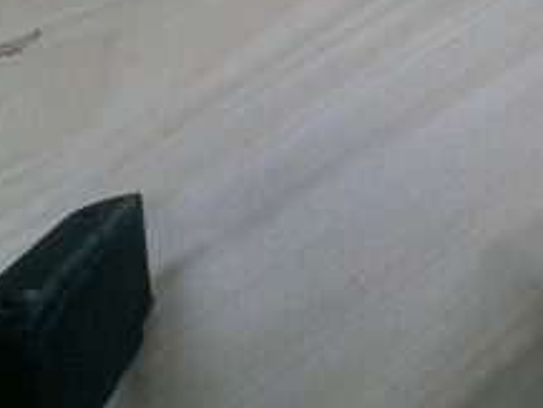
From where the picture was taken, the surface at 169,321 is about 107mm away.
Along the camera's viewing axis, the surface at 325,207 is 115mm out.
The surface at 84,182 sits 121mm from the camera.
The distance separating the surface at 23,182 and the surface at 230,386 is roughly 63mm.
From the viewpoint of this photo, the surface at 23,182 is 122mm away.
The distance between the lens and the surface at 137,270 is 89mm.
